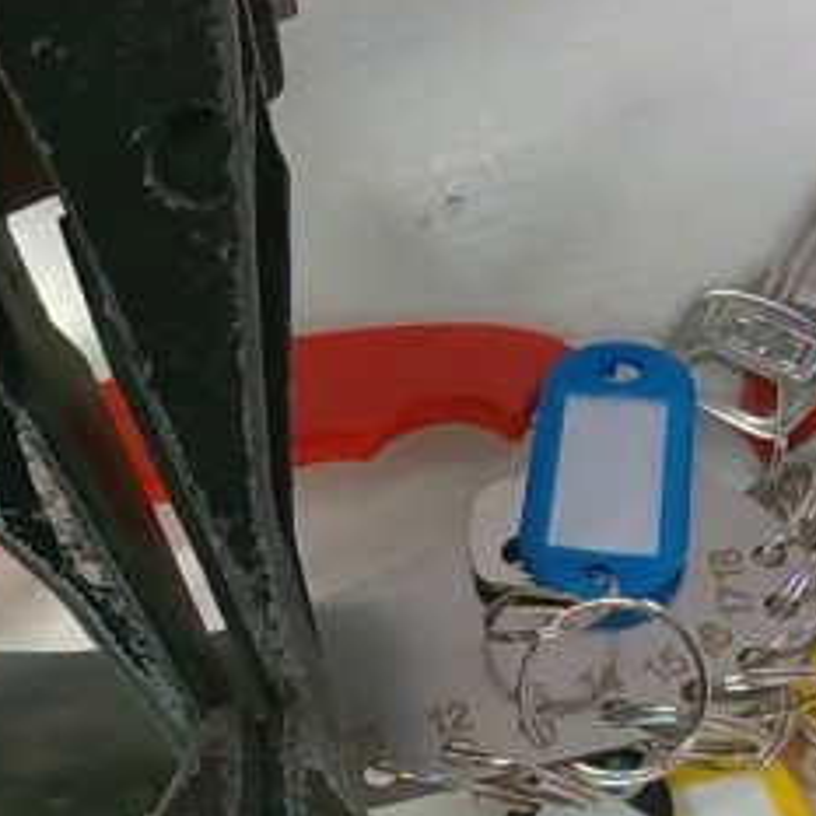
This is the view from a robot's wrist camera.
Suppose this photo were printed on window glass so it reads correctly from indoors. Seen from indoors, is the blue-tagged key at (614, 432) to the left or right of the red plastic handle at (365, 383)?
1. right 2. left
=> 1. right
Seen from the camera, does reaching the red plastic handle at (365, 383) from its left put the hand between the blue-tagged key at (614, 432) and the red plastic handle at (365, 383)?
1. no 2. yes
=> 1. no
